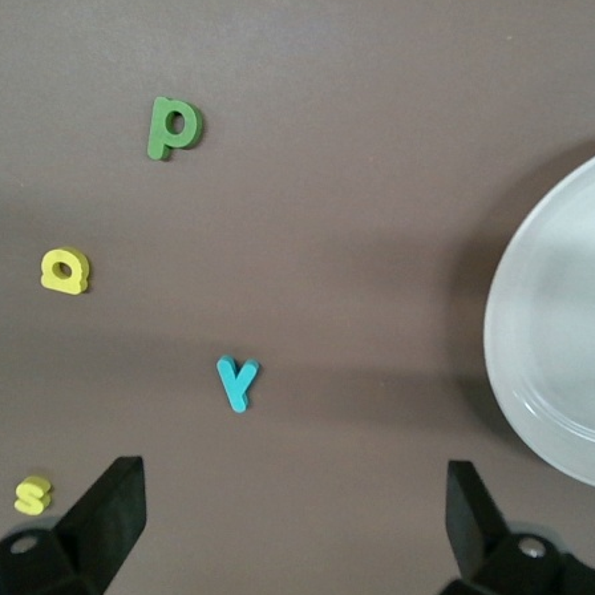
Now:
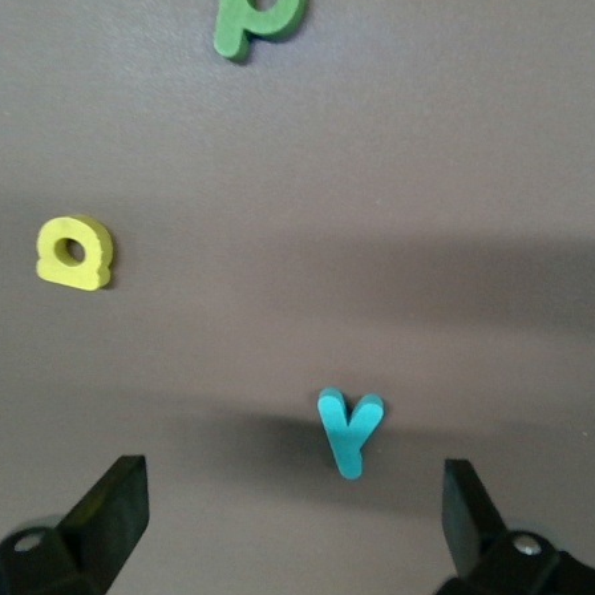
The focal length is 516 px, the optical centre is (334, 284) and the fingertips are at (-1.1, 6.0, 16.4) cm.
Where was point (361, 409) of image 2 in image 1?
[245, 367]
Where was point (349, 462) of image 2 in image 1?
[238, 402]
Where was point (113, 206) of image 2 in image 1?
[87, 241]
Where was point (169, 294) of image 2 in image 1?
[125, 297]
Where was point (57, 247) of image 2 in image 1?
[54, 267]
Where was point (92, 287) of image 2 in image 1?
[76, 292]
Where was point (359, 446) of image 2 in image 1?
[244, 391]
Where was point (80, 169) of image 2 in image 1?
[67, 218]
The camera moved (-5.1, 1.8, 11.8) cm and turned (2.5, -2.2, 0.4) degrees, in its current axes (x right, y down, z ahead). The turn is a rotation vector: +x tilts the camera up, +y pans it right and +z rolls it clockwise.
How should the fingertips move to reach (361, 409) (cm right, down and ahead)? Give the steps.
Same point in image 1: (245, 367)
Lens distortion: small
Without the rotation = (245, 367) rotated by (-2.5, 2.2, -0.4) degrees = (265, 390)
Disparity in x = 265 - 361 = -96 px
Pixels from centre = 265 - 334 = -69 px
Depth = (focal length * move right - pixels from centre * move ahead) / disparity = (516 * (-5.1) - (-69) * 11.8) / (-96) = (-2631.6 - (-814.2)) / (-96) = -1817.4 / (-96) = 18.9 cm
Right of the camera = (x - centre x) * depth / focal length = (361 - 334) * 18.9 / 516 = 1.0 cm
Down from the camera = (y - centre y) * depth / focal length = (409 - 284) * 18.9 / 516 = 4.6 cm
From the fingertips = (right, down, depth) - fingertips = (1.0, 4.6, 18.9) - (-1.1, 6.0, 16.4) = (2.1, -1.4, 2.5) cm
Between the fingers? no
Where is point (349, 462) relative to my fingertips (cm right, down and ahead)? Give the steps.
Same point in image 1: (238, 402)
Lens distortion: small
Without the rotation = (238, 402) rotated by (-2.5, 2.2, -0.4) degrees = (258, 426)
Disparity in x = 258 - 349 = -91 px
Pixels from centre = 258 - 334 = -76 px
Depth = (focal length * move right - pixels from centre * move ahead) / disparity = (516 * (-5.1) - (-76) * 11.8) / (-91) = (-2631.6 - (-896.8)) / (-91) = -1734.8 / (-91) = 19.1 cm
Right of the camera = (x - centre x) * depth / focal length = (349 - 334) * 19.1 / 516 = 0.6 cm
Down from the camera = (y - centre y) * depth / focal length = (462 - 284) * 19.1 / 516 = 6.6 cm
From the fingertips = (right, down, depth) - fingertips = (0.6, 6.6, 19.1) - (-1.1, 6.0, 16.4) = (1.7, 0.6, 2.7) cm
Between the fingers? no
